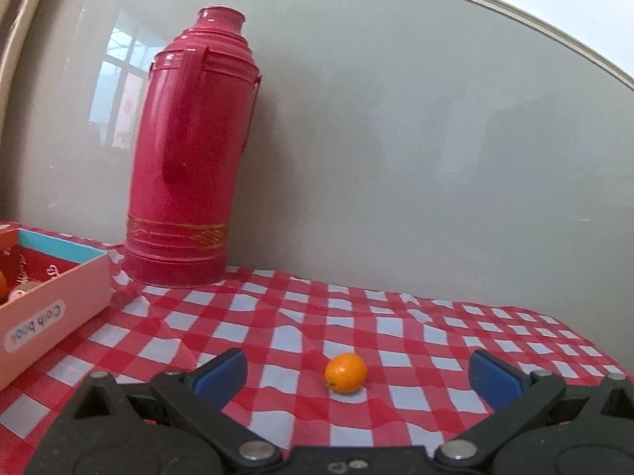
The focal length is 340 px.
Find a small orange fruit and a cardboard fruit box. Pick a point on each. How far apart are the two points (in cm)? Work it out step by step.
Small orange fruit: pixel (345, 373), depth ≈ 25.0 cm
Cardboard fruit box: pixel (72, 273), depth ≈ 21.1 cm
Difference in the image plane ≈ 24.0 cm
Depth difference = 25.0 - 21.1 = 3.9 cm
Total distance = √(difference in the image plane² + depth difference²) = √(24.0² + 3.9²) = 24.3 cm
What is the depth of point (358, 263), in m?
0.535
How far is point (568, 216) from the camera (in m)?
0.546
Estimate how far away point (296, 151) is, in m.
0.485
